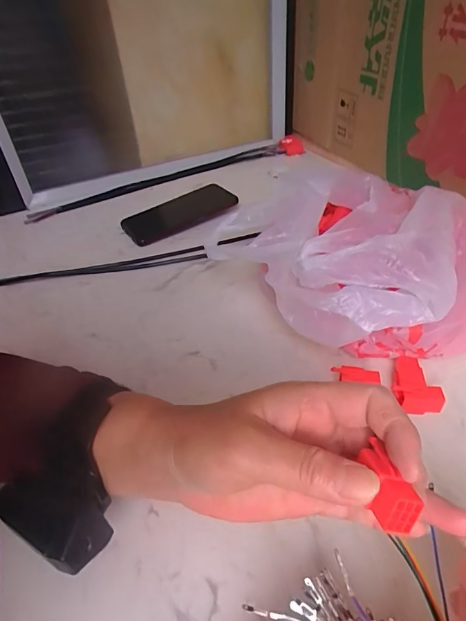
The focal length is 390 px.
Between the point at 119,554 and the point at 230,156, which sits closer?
the point at 119,554

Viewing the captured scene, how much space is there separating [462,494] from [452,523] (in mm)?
98

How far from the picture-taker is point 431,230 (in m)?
0.305

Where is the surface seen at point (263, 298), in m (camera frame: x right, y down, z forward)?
(0.033, -0.013, 0.426)

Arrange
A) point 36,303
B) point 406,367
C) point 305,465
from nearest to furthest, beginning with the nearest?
point 305,465, point 406,367, point 36,303

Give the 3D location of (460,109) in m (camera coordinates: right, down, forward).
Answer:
(0.264, -0.233, 0.451)

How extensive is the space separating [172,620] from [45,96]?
62.7cm

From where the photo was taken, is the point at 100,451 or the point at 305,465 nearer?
the point at 305,465

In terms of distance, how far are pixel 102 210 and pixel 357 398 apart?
54.1cm

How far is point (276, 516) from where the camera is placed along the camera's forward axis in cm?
20.9

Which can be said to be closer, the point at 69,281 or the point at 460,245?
the point at 460,245

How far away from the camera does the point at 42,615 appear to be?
0.215 m

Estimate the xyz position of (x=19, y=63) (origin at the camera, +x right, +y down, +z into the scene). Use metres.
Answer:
(-0.276, -0.318, 0.501)

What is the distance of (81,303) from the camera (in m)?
0.438

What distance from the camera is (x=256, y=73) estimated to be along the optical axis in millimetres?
737

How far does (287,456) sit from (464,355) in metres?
0.242

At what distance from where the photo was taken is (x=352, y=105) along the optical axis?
61.7cm

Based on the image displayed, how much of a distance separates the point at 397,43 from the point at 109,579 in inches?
25.77

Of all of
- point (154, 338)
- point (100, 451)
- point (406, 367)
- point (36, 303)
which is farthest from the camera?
point (36, 303)

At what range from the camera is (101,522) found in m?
0.213

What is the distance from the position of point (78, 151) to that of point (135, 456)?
1.846 ft

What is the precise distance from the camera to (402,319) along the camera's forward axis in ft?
0.889

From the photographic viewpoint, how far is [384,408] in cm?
18.5
